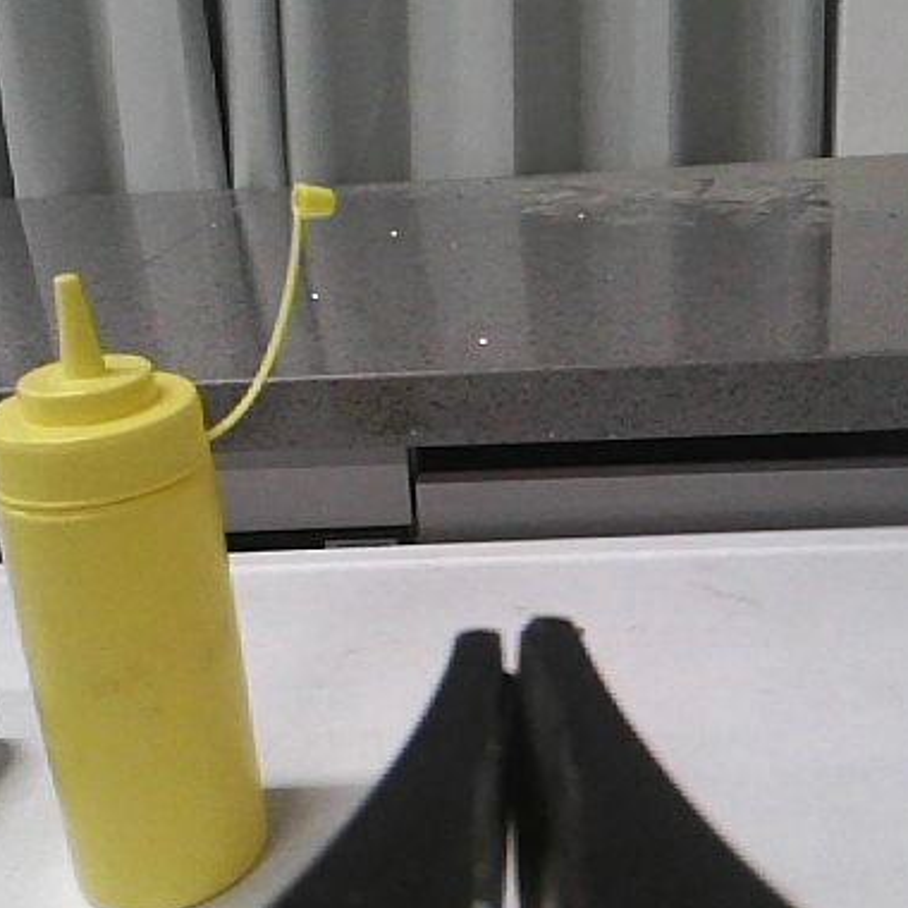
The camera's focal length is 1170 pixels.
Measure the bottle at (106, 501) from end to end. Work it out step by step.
True size ≈ 20.2 cm
Endpoints: (58, 278), (193, 905)
Size in the image = sqrt((193 - 58)^2 + (905 - 278)^2) = 641 px
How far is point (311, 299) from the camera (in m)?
0.73
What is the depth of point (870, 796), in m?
0.41
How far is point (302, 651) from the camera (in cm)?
52.4
